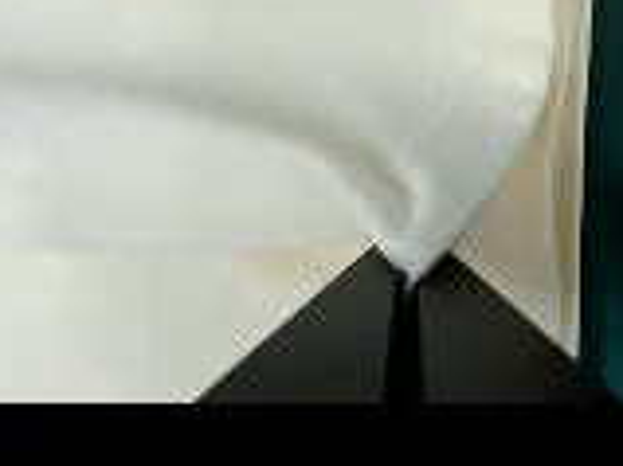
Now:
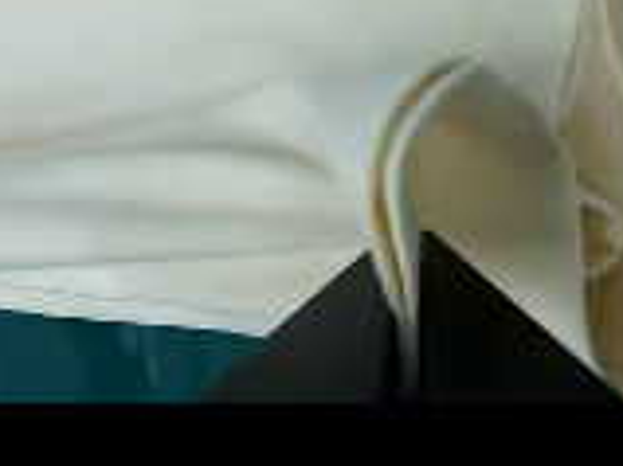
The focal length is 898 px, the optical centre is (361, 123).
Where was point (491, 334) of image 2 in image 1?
on the gripper
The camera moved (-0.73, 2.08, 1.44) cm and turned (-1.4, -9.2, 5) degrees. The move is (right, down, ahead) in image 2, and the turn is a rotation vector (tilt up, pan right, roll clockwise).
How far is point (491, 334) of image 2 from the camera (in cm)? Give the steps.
Match in image 1: it moves with the camera, so can't triangulate
Depth: about 12.2 cm
